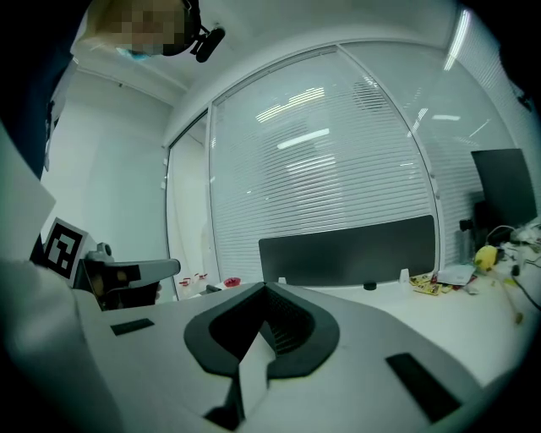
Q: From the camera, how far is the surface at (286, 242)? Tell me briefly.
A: 57.1 cm from the camera.
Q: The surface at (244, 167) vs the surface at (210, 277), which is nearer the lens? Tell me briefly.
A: Closer: the surface at (244, 167)
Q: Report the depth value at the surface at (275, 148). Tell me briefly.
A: Somewhere near 65.3 cm.
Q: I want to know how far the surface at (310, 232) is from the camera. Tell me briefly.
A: About 55.1 cm.
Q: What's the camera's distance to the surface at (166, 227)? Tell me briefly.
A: Roughly 132.1 cm.
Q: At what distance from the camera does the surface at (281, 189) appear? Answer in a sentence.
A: It's 62.6 cm away.
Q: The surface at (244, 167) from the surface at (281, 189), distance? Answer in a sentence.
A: I'd say 28.7 cm.
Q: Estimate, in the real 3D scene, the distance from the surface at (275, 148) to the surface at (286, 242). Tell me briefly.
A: Straight line: 50.1 cm.
